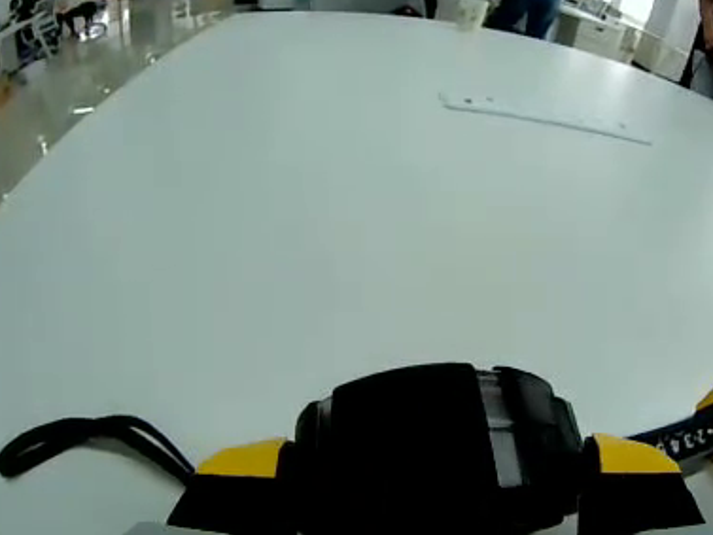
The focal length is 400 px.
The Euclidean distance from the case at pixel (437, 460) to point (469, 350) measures 12.7 cm.
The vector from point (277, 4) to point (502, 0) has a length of 315.5 cm.
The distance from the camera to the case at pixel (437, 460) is 7.6 cm.
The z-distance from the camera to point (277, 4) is 413.2 cm.
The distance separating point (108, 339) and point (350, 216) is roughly 17.6 cm.
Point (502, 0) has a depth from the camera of 215.9 cm.
